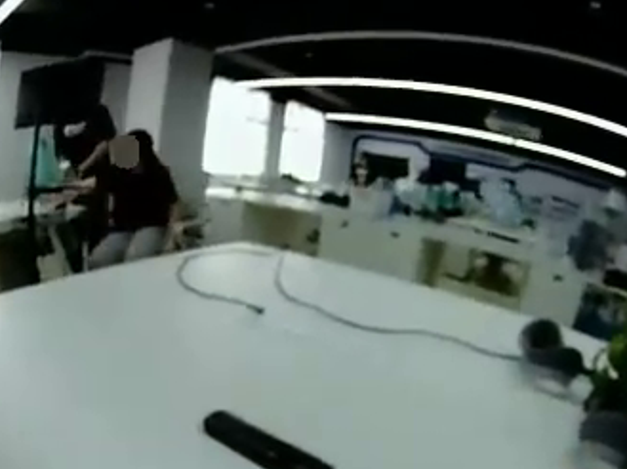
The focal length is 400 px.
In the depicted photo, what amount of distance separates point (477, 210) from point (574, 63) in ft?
8.647

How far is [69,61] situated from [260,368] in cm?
186.8

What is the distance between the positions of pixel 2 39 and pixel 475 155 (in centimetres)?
647.8

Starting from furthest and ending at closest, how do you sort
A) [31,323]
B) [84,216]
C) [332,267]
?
[84,216]
[332,267]
[31,323]

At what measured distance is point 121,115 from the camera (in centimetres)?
415.2

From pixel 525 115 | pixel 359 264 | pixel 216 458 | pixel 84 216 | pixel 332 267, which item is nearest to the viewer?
pixel 216 458

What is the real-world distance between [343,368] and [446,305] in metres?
0.523

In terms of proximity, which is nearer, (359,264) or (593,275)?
(593,275)

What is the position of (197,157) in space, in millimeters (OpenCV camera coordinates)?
(-1252, -886, 4270)

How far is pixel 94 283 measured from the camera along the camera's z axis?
82.7cm

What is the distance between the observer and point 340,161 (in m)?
6.676

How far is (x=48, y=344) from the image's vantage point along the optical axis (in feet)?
1.682

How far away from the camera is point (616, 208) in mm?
4768

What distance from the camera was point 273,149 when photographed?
6.185 meters

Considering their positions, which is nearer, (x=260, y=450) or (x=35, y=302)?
(x=260, y=450)

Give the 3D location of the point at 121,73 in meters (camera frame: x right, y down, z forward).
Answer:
(-2.167, -2.006, 4.092)

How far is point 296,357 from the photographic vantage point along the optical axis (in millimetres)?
596

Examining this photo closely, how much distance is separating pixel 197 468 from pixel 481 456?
0.322m

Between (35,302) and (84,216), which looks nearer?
(35,302)

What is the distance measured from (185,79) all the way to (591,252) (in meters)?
4.056

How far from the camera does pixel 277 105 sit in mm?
6109

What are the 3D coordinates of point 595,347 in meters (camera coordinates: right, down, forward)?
(0.750, 0.251, 0.843)

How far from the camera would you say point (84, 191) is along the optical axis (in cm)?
206.2
